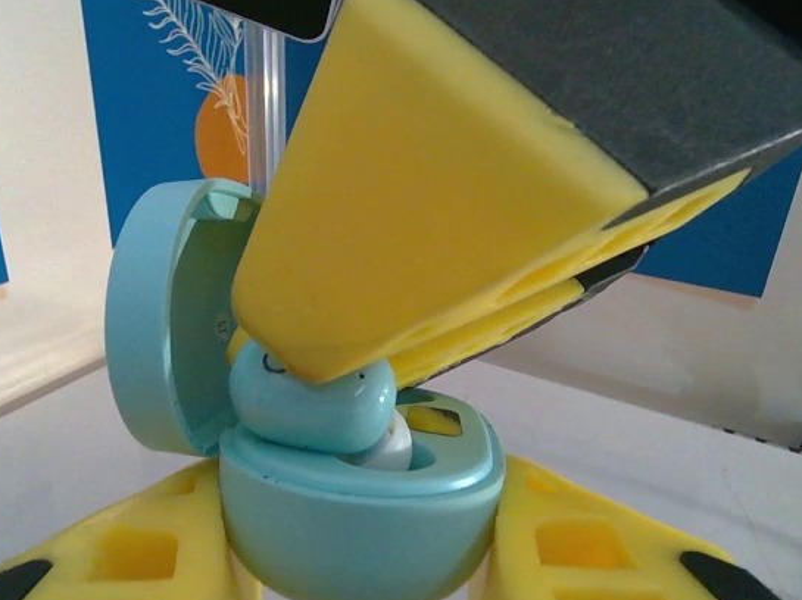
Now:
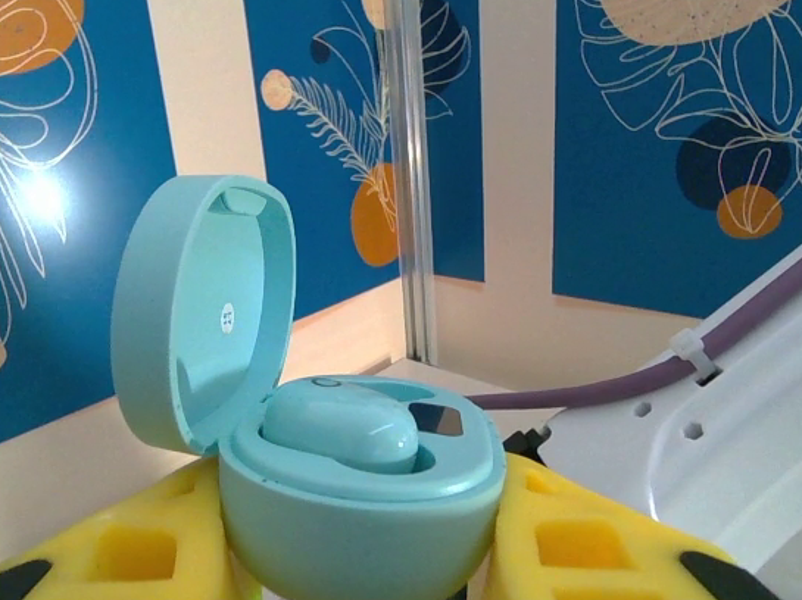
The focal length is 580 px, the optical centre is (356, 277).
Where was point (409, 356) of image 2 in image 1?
hidden
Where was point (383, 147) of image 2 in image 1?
[235, 56]
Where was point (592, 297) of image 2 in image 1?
hidden
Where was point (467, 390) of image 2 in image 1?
hidden
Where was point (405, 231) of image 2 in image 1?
[257, 155]
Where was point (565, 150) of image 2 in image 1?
hidden
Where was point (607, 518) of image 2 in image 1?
on the gripper
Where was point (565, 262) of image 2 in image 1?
hidden
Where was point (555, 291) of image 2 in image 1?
hidden
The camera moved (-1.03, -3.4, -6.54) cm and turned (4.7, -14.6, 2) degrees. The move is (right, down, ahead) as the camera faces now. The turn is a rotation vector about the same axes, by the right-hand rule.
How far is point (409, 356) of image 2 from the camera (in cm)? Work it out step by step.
Same point in image 1: hidden, so can't triangulate
Depth by eye ~ 101.2 cm
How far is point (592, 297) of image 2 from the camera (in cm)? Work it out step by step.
Same point in image 1: hidden, so can't triangulate
Depth by eye ~ 78.9 cm
